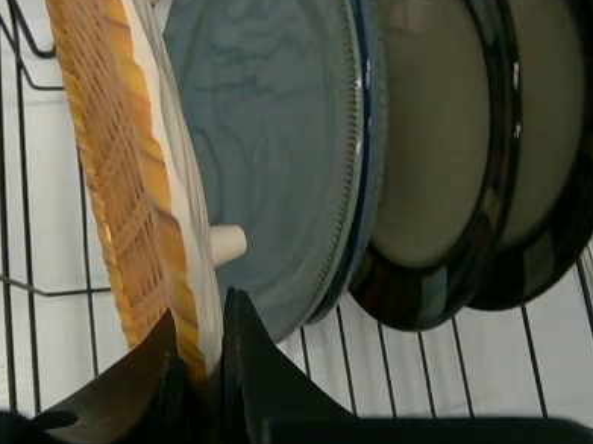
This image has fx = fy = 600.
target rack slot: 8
### What is the true 3D distance from the blue-rimmed plate at (372, 117) to the surface at (176, 275)? A rough figure will do.
approximately 13 centimeters

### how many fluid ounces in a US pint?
16 fluid ounces

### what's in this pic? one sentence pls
A dark gripper is at the edge of an orange and tan plate with a woven pattern, next to blue-grey and dark-rimmed plates standing in a black wire rack.

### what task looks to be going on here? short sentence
The gripper seems to be placing a plate in a dish rack or taking one out.

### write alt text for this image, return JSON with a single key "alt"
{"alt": "Close-up of a dark gripper at an orange-and-tan woven-pattern plate, with more plates standing in a black wire rack"}

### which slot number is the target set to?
slot 8

### Any idea how far the teal plate at (263, 147) is from the surface at (578, 382)? A rough figure will do.
approximately 31 centimeters

### Estimate the distance between the camera and the surface at (326, 323). A rough figure will do.
approximately 41 centimeters

